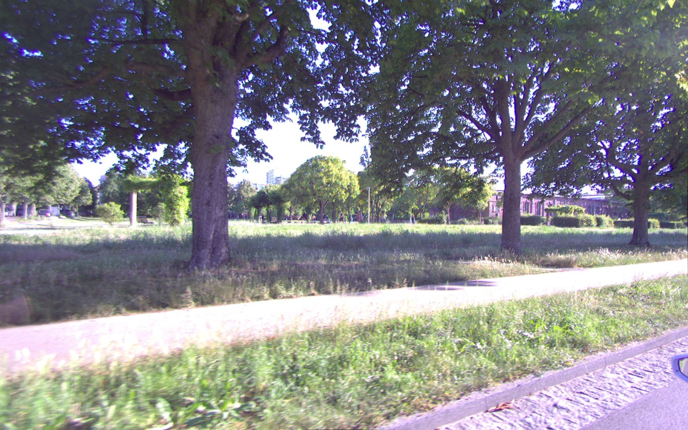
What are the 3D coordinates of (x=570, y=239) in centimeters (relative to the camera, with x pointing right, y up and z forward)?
(1266, -121, 1993)

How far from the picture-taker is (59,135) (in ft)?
27.6

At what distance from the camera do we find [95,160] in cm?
1006

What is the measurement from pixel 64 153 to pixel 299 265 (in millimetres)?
6974

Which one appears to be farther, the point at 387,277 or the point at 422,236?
the point at 422,236

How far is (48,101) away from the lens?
266 inches

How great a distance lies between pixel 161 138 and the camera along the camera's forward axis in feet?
29.5

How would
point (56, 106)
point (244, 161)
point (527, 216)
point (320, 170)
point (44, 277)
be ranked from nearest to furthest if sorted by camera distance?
point (44, 277)
point (56, 106)
point (244, 161)
point (320, 170)
point (527, 216)

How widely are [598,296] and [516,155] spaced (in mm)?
6948

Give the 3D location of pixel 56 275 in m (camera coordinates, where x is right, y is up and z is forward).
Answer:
(-4.99, -0.96, 6.06)

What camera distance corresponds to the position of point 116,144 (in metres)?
8.73

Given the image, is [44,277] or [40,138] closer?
[44,277]

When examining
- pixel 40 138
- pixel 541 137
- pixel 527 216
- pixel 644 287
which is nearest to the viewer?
pixel 644 287

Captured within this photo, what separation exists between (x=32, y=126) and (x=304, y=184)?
106 feet

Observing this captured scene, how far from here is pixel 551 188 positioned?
62.1 feet

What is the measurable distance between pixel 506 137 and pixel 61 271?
1236 cm

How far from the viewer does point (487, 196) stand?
228 ft

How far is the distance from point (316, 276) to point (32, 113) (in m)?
6.05

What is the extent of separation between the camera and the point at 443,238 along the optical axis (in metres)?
17.8

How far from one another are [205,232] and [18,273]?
3.03 metres

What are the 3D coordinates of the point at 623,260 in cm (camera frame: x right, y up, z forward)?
(956, -142, 1216)

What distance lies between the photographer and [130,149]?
32.7ft
